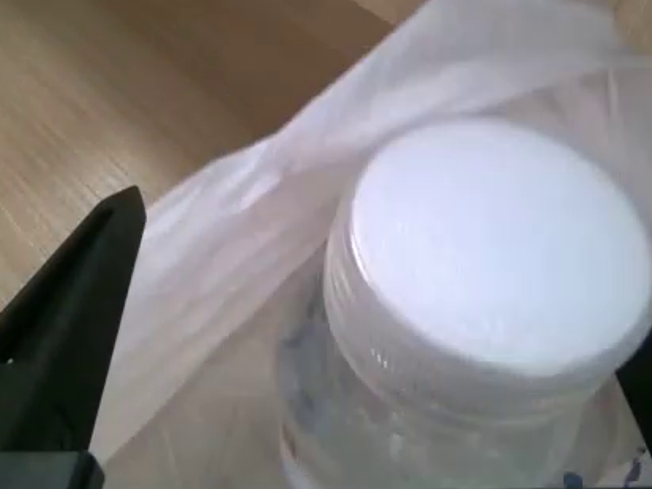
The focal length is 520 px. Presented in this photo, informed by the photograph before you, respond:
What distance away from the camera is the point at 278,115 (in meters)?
0.294

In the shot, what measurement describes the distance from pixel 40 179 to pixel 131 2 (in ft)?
0.519

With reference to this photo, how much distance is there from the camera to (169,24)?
333 mm

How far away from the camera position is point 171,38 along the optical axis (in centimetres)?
32.5

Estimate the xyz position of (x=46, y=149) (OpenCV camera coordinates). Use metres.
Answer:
(-0.152, -0.052, 0.272)

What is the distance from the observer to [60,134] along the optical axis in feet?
0.911

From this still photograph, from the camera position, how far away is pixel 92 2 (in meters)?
0.343

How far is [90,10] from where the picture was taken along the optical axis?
1.107ft

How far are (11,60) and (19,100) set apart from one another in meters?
0.039

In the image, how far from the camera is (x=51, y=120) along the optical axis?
11.14 inches

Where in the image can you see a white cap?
(494, 261)

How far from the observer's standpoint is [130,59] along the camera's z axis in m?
0.313

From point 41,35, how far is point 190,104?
4.82 inches

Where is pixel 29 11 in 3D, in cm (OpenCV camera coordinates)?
(-20.2, -15.9, 33.5)
